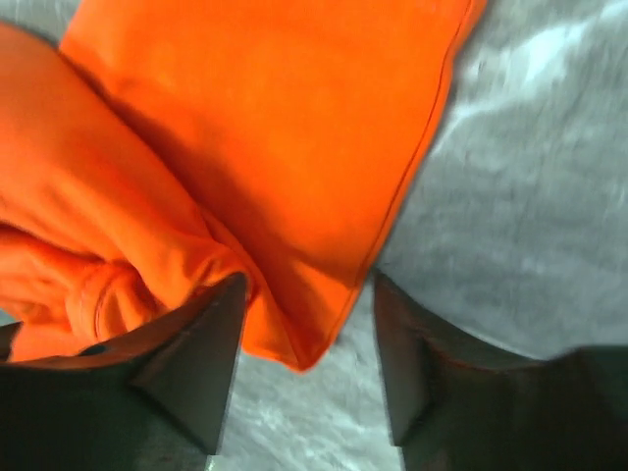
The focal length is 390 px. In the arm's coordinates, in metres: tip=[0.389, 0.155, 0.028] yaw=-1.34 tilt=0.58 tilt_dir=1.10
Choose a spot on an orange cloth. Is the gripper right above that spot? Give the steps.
Orange cloth: pixel (223, 137)
Going straight down, the gripper lands at: (315, 273)
Error right in the image: about -0.038 m
Error up in the image: about 0.050 m
Image right, in the arm's axes = (cos(yaw), sin(yaw)) = (cos(-1.34), sin(-1.34)) = (0.229, -0.973)
Image up, in the arm's axes = (-sin(yaw), cos(yaw)) = (0.973, 0.229)
Move = error right * image right + error up * image up = -0.038 * (0.229, -0.973) + 0.050 * (0.973, 0.229) = (0.040, 0.048) m
Target = tip + move = (0.389, 0.155) + (0.040, 0.048) = (0.429, 0.203) m
Distance to move = sqrt(0.040^2 + 0.048^2) = 0.062 m
Lined up (within 0.02 m)? 0.062 >= 0.02, so no
